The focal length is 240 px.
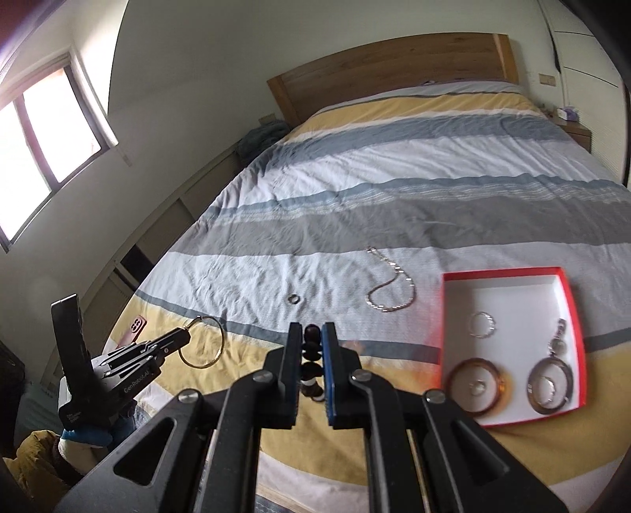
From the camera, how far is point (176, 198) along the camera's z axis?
1.416 meters

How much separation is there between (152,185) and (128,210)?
9.18 inches

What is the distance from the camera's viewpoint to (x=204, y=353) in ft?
1.357

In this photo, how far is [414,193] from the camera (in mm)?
513

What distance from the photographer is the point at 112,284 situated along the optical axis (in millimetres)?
1041

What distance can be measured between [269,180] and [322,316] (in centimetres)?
74.3

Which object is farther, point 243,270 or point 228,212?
point 228,212

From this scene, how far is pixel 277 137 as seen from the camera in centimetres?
171.7

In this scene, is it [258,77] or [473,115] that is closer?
[473,115]

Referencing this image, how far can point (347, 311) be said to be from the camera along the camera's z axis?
0.369 meters

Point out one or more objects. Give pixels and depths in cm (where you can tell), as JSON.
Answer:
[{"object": "bed", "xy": [354, 205], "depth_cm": 57.3}, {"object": "red box", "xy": [568, 299]}, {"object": "small ring", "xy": [294, 299]}, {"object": "silver chain", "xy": [390, 293]}, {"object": "thin wire bangle", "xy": [205, 343]}]

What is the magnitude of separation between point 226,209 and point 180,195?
2.736 ft

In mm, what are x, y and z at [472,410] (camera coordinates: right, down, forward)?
(187, 170, 199)

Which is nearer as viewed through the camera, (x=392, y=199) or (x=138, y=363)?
(x=138, y=363)

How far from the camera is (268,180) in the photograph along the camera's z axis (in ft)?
3.203

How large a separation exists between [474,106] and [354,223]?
1.086 metres

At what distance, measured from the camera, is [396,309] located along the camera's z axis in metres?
0.336

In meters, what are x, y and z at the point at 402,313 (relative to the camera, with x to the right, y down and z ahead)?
(0.130, 0.070, 0.326)
